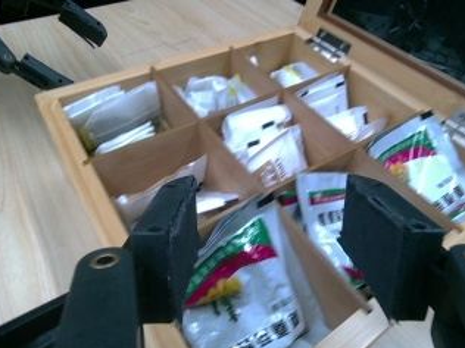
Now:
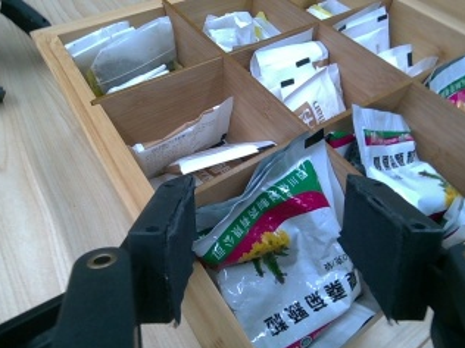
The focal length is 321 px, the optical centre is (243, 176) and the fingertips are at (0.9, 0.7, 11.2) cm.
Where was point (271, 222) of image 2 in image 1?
[226, 270]
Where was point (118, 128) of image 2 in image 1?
[105, 184]
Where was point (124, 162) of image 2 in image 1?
[108, 216]
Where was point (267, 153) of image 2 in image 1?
[226, 211]
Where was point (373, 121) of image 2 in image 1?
[319, 182]
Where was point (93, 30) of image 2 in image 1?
[89, 93]
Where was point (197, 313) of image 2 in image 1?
[161, 346]
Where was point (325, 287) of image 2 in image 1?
[272, 325]
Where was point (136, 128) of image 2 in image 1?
[121, 181]
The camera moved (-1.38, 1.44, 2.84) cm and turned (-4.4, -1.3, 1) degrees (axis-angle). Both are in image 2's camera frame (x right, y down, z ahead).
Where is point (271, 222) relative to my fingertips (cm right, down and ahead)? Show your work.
Match in image 1: (226, 270)
Lens distortion: small
Without the rotation = (226, 270) rotated by (4.4, 1.3, -1) degrees = (235, 244)
Parallax in x = 235 - 271 = -36 px
Pixels from centre = 235 - 243 = -8 px
Depth = (focal length * move right - pixels from centre * move ahead) / parallax = (321 * (-1.38) - (-8) * 2.84) / (-36) = (-442.98 - (-22.72)) / (-36) = -420.26 / (-36) = 11.7 cm
Right of the camera = (x - centre x) * depth / focal length = (271 - 243) * 11.7 / 321 = 1.0 cm
Down from the camera = (y - centre y) * depth / focal length = (222 - 176) * 11.7 / 321 = 1.7 cm
Offset = (right, down, depth) - fingertips = (1.0, 1.7, 11.7) - (0.9, 0.7, 11.2) = (0.1, 1.0, 0.5) cm
Between the fingers? maybe
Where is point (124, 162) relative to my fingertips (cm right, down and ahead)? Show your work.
Match in image 1: (108, 216)
Lens distortion: small
Without the rotation = (108, 216) rotated by (4.4, 1.3, -1) degrees = (118, 193)
Parallax in y = 193 - 162 = 31 px
Pixels from centre = 193 - 176 = 17 px
Depth = (focal length * move down - pixels from centre * move ahead) / parallax = (321 * 1.44 - 17 * 2.84) / 31 = (462.24 - 48.28) / 31 = 413.96 / 31 = 13.4 cm
Right of the camera = (x - centre x) * depth / focal length = (124 - 243) * 13.4 / 321 = -5.0 cm
Down from the camera = (y - centre y) * depth / focal length = (162 - 176) * 13.4 / 321 = -0.6 cm
Offset = (right, down, depth) - fingertips = (-5.0, -0.6, 13.4) - (0.9, 0.7, 11.2) = (-5.9, -1.3, 2.2) cm
Between the fingers? no
